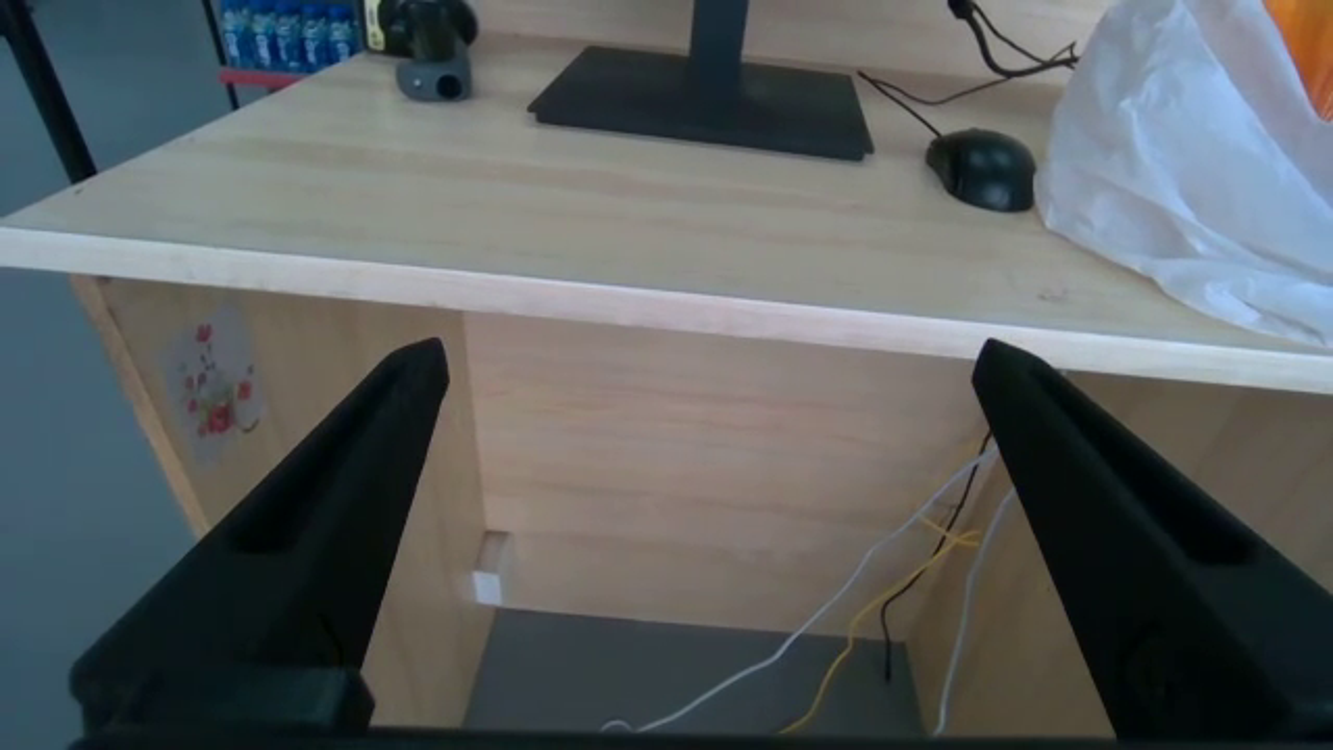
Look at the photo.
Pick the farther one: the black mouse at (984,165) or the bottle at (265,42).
the bottle
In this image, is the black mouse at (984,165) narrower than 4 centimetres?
no
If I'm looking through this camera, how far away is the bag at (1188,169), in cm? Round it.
31 centimetres
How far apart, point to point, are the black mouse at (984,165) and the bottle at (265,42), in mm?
1369 millimetres
